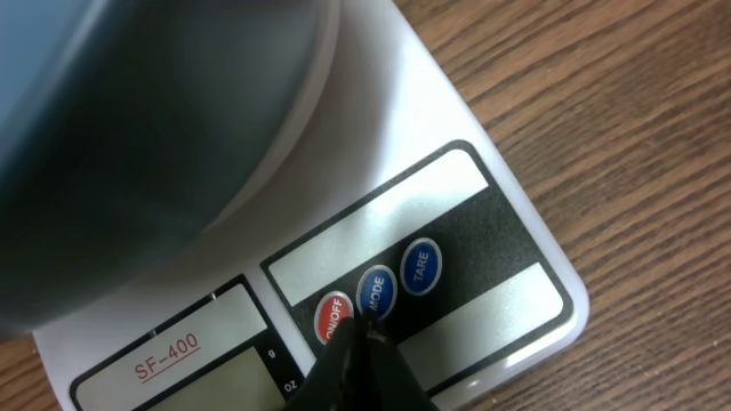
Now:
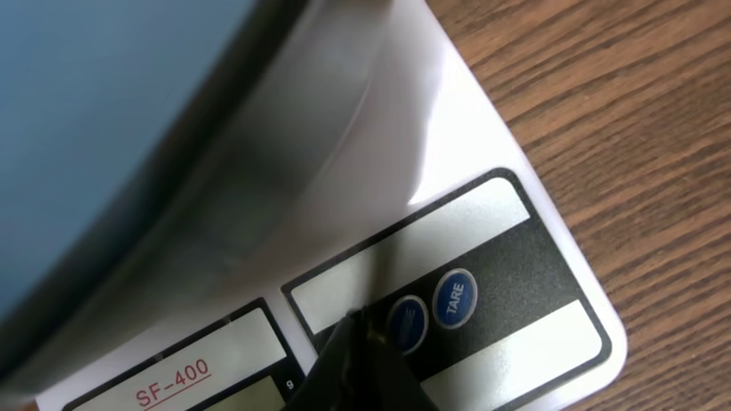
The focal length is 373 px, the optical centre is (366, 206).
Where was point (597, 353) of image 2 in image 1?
[559, 313]
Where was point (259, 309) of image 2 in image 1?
[241, 285]
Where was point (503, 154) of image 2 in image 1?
[460, 128]
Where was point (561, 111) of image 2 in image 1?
[525, 85]
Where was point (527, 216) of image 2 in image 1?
[485, 184]
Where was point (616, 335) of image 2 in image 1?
[577, 295]
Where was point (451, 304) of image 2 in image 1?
[418, 272]
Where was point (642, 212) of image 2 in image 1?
[606, 178]
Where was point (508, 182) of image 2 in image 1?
[467, 153]
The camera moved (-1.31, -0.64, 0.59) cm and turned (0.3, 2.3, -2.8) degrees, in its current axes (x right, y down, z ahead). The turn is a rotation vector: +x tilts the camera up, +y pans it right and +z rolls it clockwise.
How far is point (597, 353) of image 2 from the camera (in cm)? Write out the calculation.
In image 1: (559, 313)
Lens distortion: small
Corrected for the turn = (559, 313) rotated by (-0.3, -2.3, 2.8) degrees = (535, 322)
Disparity in x = 535 - 597 = -62 px
Pixels from centre = 535 - 366 = 169 px
Depth = (focal length * move right - pixels from centre * move ahead) / disparity = (373 * (-1.31) - 169 * 0.59) / (-62) = (-488.63 - 99.71) / (-62) = -588.34 / (-62) = 9.5 cm
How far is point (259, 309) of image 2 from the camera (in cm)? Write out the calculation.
In image 1: (241, 285)
Lens distortion: small
Corrected for the turn = (241, 285) rotated by (-0.3, -2.3, 2.8) degrees = (220, 282)
Disparity in x = 220 - 259 = -39 px
Pixels from centre = 220 - 366 = -146 px
Depth = (focal length * move right - pixels from centre * move ahead) / disparity = (373 * (-1.31) - (-146) * 0.59) / (-39) = (-488.63 - (-86.14)) / (-39) = -402.49 / (-39) = 10.3 cm
